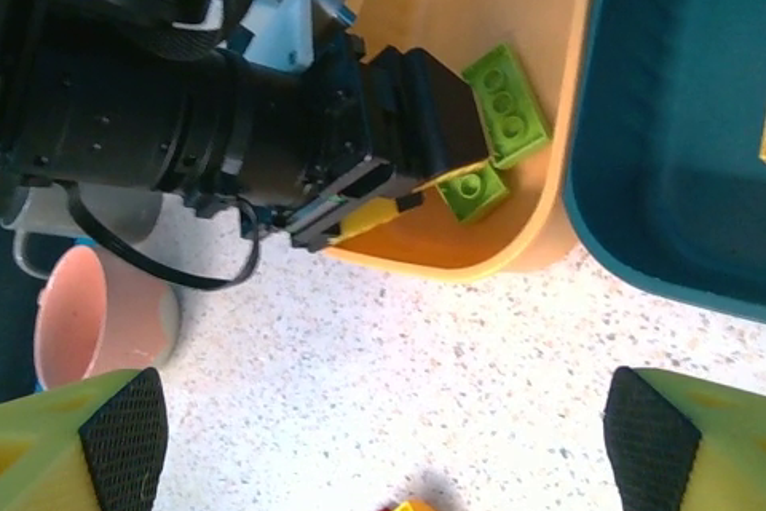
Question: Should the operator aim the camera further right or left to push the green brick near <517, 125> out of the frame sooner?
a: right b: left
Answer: b

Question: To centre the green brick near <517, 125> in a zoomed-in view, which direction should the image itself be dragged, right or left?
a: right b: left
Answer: b

